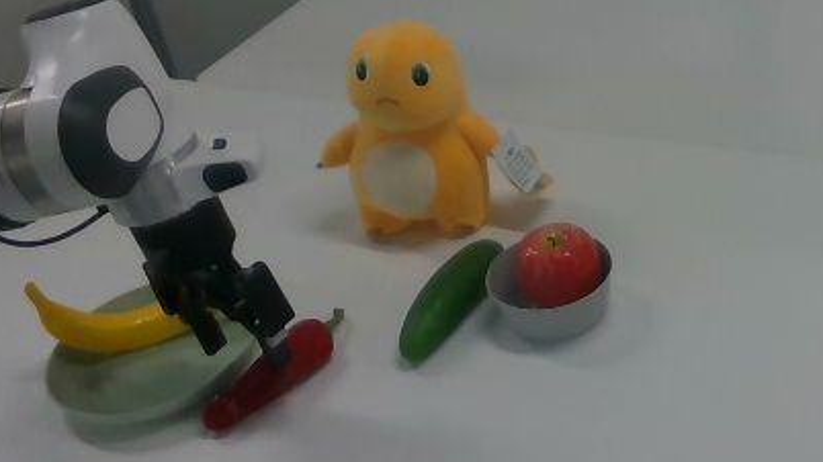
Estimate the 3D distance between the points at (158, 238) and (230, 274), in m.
0.07
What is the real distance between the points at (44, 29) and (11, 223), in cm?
14.5
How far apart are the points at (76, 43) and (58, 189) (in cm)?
11.3
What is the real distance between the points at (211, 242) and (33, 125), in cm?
20.1
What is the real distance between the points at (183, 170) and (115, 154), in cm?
10.6
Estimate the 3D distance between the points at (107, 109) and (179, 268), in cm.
18.8
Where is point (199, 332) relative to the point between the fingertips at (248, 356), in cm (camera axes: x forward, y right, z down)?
0.8, -4.7, -2.1
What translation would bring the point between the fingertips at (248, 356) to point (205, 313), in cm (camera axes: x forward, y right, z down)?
1.3, -4.3, -3.7
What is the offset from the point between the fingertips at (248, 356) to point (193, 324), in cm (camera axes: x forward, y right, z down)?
0.5, -5.1, -2.9
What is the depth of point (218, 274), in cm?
103.9
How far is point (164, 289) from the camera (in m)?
1.11
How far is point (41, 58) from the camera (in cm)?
90.5
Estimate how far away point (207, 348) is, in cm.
113.1
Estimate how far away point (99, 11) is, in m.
0.93
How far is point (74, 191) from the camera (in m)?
0.88
